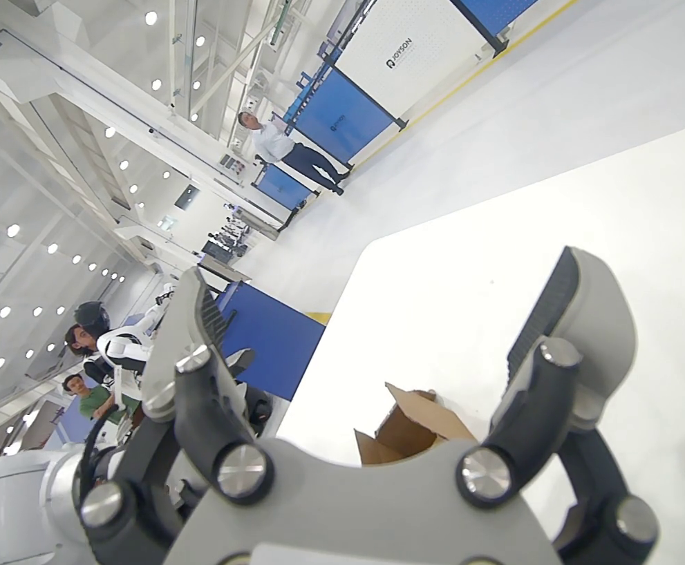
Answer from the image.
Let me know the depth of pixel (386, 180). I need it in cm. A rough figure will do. 338 cm
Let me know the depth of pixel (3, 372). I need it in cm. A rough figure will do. 550 cm
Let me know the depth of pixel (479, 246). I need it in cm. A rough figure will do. 56 cm
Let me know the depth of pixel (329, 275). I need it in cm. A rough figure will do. 325 cm
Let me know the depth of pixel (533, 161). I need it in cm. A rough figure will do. 160 cm
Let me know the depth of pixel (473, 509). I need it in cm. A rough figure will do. 6 cm
